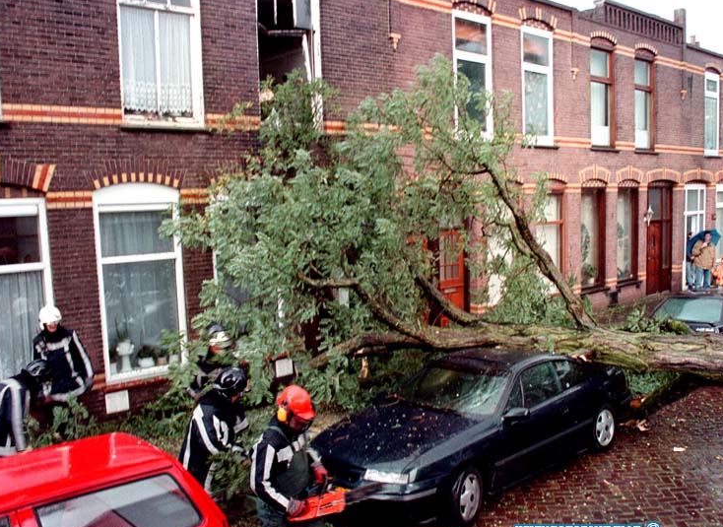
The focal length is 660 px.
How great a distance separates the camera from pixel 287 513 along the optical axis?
183 inches

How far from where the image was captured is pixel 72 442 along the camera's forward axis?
4680 millimetres

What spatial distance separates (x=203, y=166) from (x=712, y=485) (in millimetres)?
7877

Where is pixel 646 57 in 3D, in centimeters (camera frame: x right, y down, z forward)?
(803, -580, 1868)

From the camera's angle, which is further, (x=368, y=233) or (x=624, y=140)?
(x=624, y=140)

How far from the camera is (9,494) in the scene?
143 inches

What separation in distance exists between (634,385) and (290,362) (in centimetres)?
549

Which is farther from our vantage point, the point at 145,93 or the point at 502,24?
the point at 502,24

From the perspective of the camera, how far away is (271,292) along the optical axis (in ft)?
24.3

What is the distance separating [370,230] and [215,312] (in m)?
2.20

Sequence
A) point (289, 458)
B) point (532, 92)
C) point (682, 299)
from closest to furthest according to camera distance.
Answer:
point (289, 458)
point (682, 299)
point (532, 92)

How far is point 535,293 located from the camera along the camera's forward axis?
9.15m

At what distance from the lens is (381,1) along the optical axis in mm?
12235

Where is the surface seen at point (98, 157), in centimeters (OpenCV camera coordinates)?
(-363, -147, 910)

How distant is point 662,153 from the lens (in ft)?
63.3

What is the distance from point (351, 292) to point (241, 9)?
16.7 feet

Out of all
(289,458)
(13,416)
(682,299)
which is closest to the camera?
(289,458)

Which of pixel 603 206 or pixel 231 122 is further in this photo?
pixel 603 206

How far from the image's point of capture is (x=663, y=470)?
7583mm

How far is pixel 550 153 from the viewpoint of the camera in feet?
51.2

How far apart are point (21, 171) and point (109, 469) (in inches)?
231

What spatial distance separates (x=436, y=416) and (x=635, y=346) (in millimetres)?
2672

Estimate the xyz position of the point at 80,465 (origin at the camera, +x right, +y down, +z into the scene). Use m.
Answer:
(-1.74, 1.25, 4.06)
